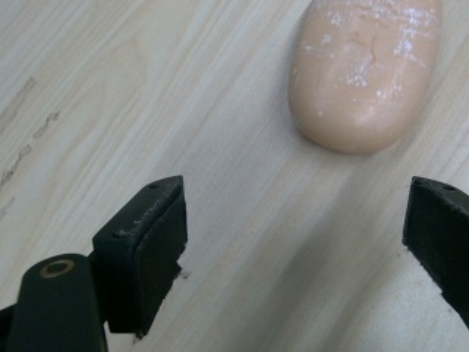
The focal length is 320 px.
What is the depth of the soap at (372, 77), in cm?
12.7
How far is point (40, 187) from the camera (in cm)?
16.3
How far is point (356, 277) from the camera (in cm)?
13.6
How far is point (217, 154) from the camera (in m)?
0.153
